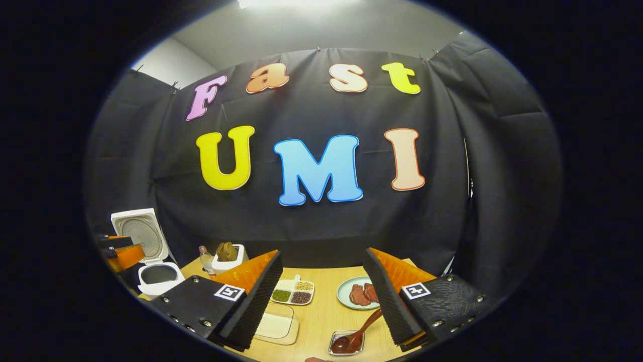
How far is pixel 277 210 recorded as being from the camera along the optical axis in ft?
2.22

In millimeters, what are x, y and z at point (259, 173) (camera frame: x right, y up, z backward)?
(-279, 51, -678)

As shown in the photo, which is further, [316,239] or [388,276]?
[316,239]

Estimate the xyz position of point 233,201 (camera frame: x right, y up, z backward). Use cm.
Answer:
(-42.3, -9.6, -67.7)

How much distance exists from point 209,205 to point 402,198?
3.040ft

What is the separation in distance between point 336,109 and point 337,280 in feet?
2.80

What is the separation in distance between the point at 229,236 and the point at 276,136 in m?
0.60

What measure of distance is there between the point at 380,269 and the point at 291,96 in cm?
83.0

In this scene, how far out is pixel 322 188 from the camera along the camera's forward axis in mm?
668

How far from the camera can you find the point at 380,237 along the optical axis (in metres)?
0.66

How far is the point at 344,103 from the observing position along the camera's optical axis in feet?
2.20

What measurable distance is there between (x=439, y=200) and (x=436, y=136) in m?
0.37

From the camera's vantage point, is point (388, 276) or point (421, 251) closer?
point (388, 276)

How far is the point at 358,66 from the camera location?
0.68 m

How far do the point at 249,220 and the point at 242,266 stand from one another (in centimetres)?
65.5

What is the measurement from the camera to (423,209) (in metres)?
0.64

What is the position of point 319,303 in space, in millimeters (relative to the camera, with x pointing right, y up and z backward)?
(-12, -479, -421)

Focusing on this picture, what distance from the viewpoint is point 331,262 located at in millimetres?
665

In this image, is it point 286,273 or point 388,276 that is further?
point 286,273

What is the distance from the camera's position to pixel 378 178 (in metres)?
0.66

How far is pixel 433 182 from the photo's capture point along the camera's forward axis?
638 millimetres
